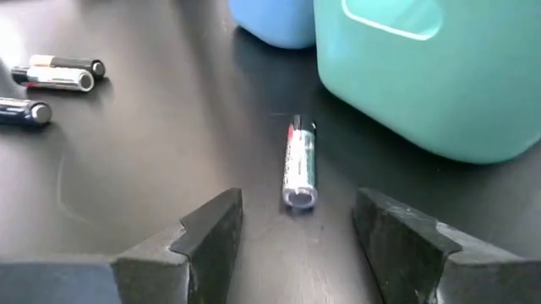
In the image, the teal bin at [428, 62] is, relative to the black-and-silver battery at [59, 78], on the right.
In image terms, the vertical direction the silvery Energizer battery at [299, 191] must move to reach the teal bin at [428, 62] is up.
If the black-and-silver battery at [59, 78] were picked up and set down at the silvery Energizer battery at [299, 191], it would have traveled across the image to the right.
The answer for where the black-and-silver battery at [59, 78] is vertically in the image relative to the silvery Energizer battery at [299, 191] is up.
